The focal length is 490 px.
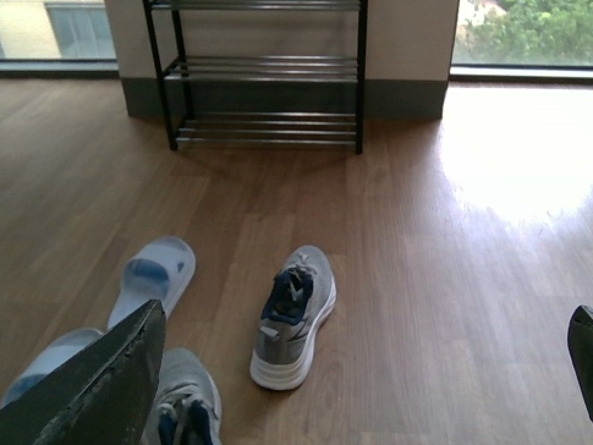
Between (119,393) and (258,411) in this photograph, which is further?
(258,411)

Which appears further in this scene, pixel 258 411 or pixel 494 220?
pixel 494 220

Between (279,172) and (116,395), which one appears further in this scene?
(279,172)

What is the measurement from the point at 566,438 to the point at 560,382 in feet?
0.286

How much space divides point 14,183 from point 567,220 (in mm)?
1215

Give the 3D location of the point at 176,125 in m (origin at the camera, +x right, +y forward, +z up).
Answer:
(-0.334, 1.382, 0.274)

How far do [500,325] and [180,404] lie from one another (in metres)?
0.498

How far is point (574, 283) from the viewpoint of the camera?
823 mm

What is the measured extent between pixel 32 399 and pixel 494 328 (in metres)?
0.772

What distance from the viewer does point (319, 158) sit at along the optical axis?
1.222 meters

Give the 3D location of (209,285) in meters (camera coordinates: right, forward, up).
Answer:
(-0.146, 0.843, -0.107)

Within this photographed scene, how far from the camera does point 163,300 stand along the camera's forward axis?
30.64 inches

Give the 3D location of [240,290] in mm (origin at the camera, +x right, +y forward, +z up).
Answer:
(-94, 833, -114)

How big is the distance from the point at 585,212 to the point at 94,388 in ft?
3.723

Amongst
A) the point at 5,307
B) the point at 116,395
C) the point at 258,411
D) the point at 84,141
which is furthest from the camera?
the point at 84,141

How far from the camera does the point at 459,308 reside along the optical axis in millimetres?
782

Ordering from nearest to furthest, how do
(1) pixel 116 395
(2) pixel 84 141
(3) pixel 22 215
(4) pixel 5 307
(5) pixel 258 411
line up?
(1) pixel 116 395
(5) pixel 258 411
(4) pixel 5 307
(3) pixel 22 215
(2) pixel 84 141

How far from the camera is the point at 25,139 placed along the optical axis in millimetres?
1326

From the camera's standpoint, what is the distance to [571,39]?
1.604 m

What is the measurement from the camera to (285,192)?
108.7 centimetres

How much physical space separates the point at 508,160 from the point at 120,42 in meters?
1.048

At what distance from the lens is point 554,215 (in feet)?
3.261

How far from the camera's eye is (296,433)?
24.58 inches
